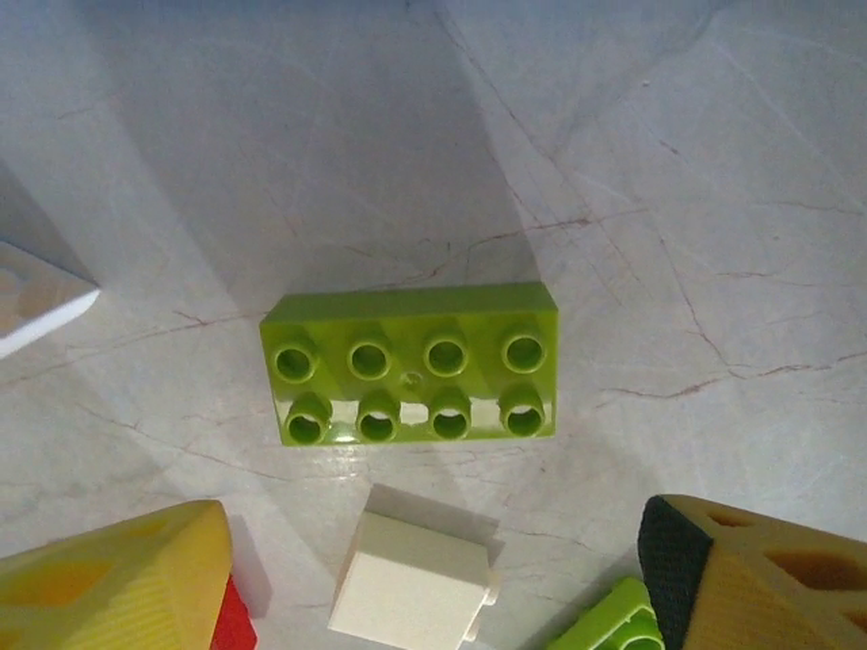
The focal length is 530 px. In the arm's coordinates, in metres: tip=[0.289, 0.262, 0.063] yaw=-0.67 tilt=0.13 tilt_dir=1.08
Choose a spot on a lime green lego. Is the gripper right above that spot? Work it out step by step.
Lime green lego: pixel (413, 364)
Where the gripper would land: (437, 448)
Gap right in the image: about -0.004 m
Gap up in the image: about 0.018 m
Image right, in the arm's axes = (cos(yaw), sin(yaw)) = (cos(-0.67), sin(-0.67)) = (0.784, -0.621)
Image up, in the arm's axes = (-sin(yaw), cos(yaw)) = (0.621, 0.784)
Move = gap right * image right + gap up * image up = -0.004 * (0.784, -0.621) + 0.018 * (0.621, 0.784) = (0.008, 0.017) m
Target = tip + move = (0.289, 0.262) + (0.008, 0.017) = (0.297, 0.279) m
Distance to move = sqrt(0.008^2 + 0.017^2) = 0.019 m
Lined up (within 0.02 m)? 0.019 < 0.02, so yes
